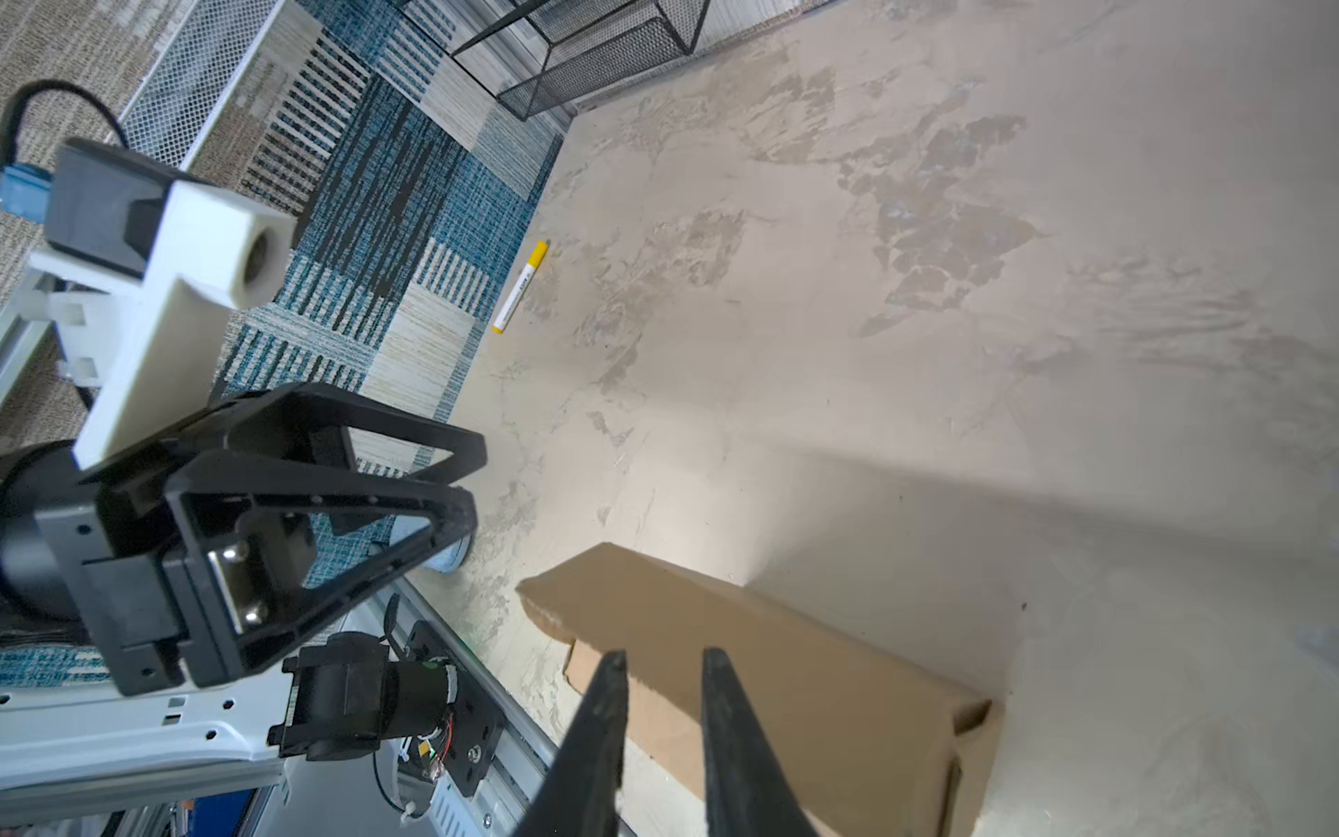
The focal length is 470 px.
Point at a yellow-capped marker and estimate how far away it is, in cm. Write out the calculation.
Position in the image: (541, 248)
Edges: (495, 331), (544, 241)
Apparent size = √((544 − 495)² + (331 − 241)²) = 102 px
Physical size ≈ 14.1 cm
Distance from the camera = focal length × physical size ÷ apparent size = 470 × 14.1 ÷ 102 = 65.0 cm
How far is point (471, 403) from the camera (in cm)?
67.8
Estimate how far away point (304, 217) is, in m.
0.607
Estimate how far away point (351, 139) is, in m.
0.630
